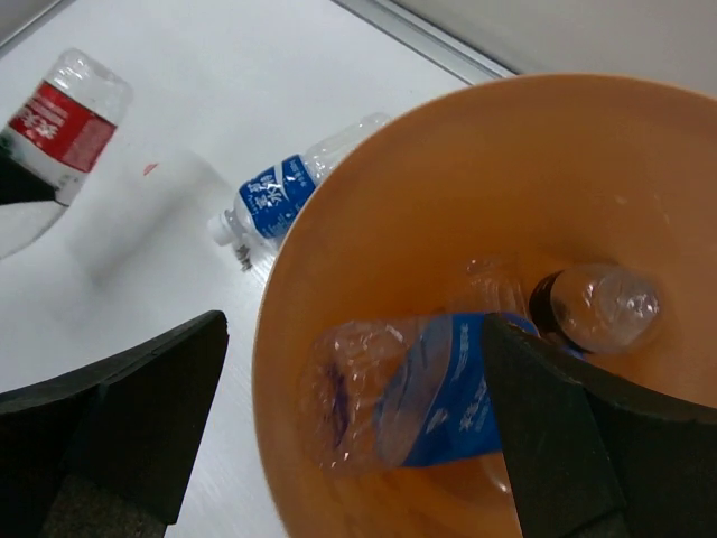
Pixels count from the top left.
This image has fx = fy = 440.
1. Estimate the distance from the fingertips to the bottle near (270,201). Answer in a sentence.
The separation between the fingertips and the bottle near (270,201) measures 11.5 inches.
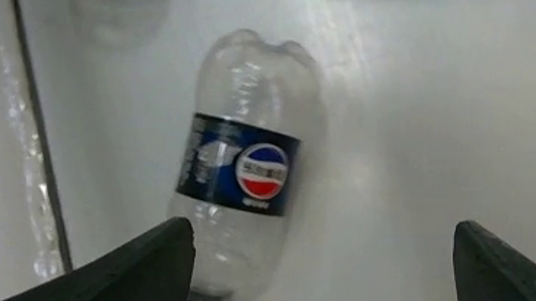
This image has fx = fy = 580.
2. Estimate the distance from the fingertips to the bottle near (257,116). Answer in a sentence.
The separation between the fingertips and the bottle near (257,116) measures 5.5 inches.
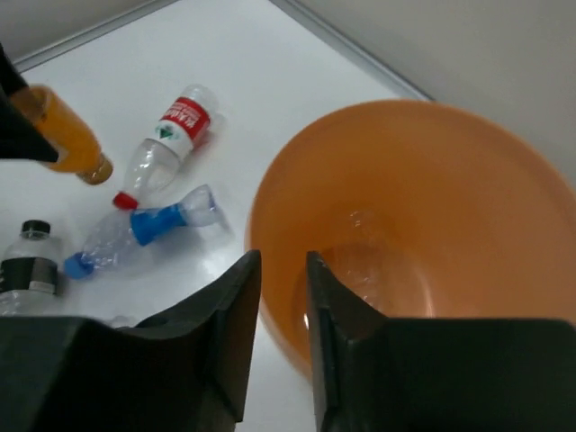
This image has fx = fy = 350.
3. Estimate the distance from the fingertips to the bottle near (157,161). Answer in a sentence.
The separation between the fingertips and the bottle near (157,161) measures 16.0 inches.
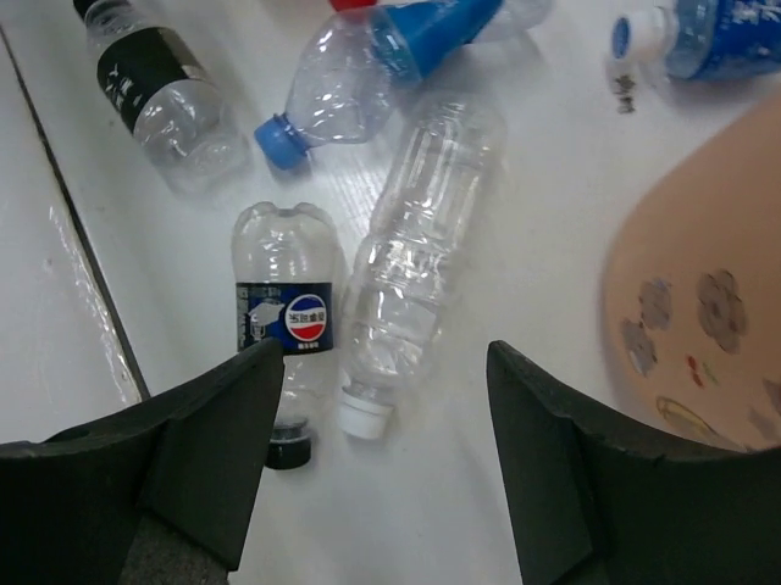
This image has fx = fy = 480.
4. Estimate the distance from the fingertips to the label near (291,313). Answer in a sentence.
The separation between the fingertips and the label near (291,313) measures 5.1 inches.
